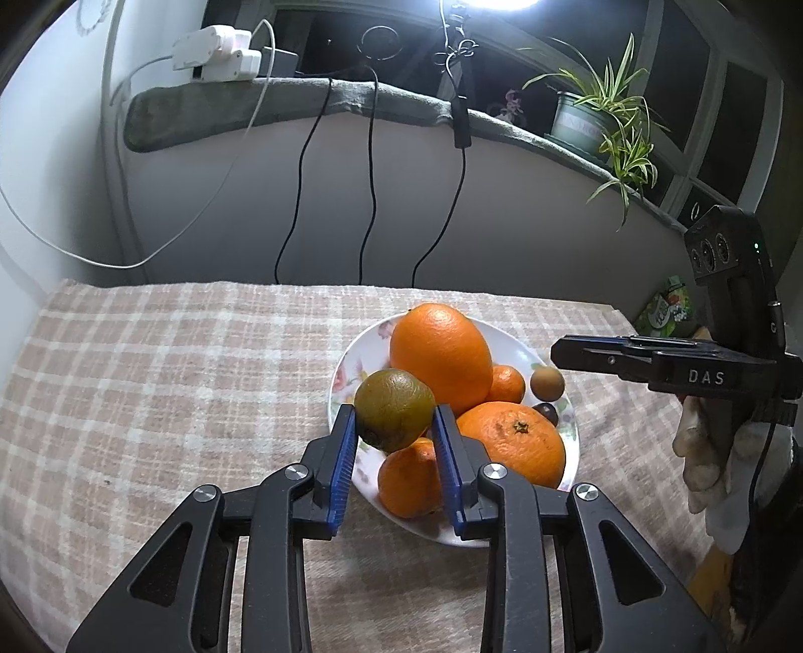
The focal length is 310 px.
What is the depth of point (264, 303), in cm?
26.1
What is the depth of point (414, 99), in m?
0.293
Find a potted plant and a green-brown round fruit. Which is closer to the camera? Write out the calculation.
Potted plant: at (596, 116), depth ≈ 34.1 cm
Green-brown round fruit: at (394, 396), depth ≈ 11.2 cm
Comparison: 11.2 < 34.1
Answer: green-brown round fruit
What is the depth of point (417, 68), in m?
0.331
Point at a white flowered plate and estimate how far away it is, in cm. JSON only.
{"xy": [347, 366], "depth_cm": 19.5}
